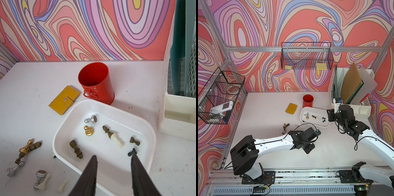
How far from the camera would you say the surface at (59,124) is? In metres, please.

Estimated at 0.417 m.

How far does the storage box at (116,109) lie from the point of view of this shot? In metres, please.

Close to 0.306 m.

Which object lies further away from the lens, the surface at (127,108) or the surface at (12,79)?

Probably the surface at (12,79).

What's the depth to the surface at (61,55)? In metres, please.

Approximately 0.652 m.

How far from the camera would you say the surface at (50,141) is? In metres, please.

It's 0.391 m away.

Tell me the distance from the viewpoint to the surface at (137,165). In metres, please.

The camera is 0.074 m from the surface at (137,165).

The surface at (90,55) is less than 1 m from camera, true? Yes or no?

Yes.

